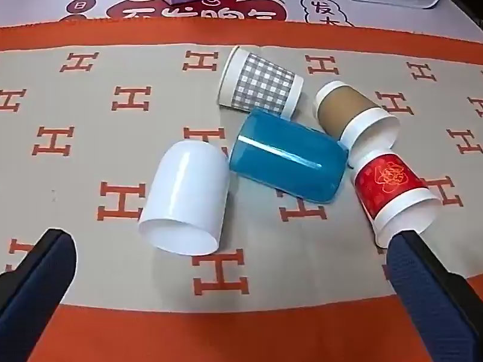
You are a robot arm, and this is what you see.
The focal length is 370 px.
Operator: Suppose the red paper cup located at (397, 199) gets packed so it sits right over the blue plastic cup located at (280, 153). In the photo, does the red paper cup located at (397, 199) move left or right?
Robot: left
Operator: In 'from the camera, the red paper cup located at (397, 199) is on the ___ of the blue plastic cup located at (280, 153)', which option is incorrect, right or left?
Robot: left
